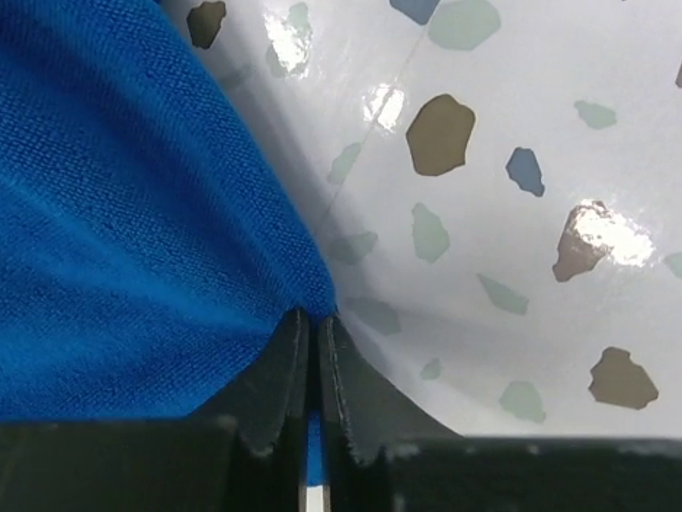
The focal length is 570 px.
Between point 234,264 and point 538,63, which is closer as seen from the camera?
point 538,63

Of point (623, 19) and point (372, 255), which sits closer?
point (623, 19)

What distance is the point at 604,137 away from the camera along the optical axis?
0.394 ft

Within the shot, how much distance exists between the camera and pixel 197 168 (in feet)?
0.434

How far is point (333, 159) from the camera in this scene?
0.139 m

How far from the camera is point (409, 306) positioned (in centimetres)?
15.3

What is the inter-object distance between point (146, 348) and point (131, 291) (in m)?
0.018

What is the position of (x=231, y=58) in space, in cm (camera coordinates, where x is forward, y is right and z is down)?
(13.4, -2.6, -4.7)

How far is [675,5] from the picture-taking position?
106 millimetres

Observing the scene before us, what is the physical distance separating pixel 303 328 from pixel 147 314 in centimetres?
5.0

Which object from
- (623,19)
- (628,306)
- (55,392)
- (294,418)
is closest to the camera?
(294,418)

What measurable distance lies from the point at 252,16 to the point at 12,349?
116 millimetres

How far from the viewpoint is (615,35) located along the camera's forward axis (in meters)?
0.111

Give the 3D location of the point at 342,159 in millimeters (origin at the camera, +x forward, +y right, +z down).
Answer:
(138, 0, -23)

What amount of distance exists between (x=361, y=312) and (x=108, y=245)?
68 mm

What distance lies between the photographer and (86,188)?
0.126 meters

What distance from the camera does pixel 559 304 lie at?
14.1cm

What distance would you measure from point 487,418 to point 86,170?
124mm

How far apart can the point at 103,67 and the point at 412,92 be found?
0.069 m

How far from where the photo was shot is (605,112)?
0.118m

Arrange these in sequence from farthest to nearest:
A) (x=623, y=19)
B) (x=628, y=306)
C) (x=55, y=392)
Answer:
(x=55, y=392) > (x=628, y=306) > (x=623, y=19)

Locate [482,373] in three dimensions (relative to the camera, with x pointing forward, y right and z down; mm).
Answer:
(156, 38, 32)
